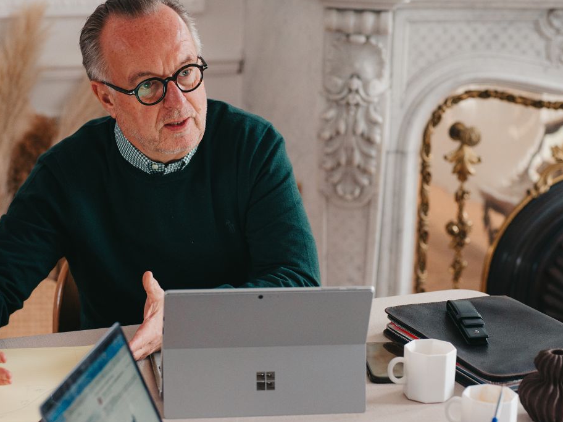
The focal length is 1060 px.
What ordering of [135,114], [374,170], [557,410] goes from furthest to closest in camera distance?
[374,170], [135,114], [557,410]

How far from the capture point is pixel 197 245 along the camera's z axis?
2.02 m

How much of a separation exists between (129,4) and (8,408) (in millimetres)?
771

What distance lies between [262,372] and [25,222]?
670 millimetres

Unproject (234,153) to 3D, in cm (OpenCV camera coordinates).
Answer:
(-9, -11, 201)

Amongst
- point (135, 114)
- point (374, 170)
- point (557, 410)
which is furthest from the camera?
point (374, 170)

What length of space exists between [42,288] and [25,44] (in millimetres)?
703

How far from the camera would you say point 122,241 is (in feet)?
6.61

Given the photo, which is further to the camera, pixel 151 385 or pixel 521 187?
pixel 521 187

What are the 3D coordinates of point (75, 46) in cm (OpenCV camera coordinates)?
(-62, -49, 320)

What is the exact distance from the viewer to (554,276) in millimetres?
3276

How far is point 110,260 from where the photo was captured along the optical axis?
78.9 inches

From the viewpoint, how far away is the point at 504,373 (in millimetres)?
1572

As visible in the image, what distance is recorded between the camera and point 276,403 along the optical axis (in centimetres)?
149

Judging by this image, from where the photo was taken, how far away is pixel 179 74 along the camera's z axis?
6.17ft

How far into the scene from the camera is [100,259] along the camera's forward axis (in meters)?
2.00

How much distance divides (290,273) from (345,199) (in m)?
1.10

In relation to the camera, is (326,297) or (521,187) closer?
(326,297)

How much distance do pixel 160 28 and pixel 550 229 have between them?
5.77ft

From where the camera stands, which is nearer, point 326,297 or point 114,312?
point 326,297

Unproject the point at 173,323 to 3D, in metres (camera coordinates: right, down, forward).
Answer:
(-0.15, 0.16, 1.46)

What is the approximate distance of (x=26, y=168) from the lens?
3.15 m

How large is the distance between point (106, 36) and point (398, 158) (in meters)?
1.32
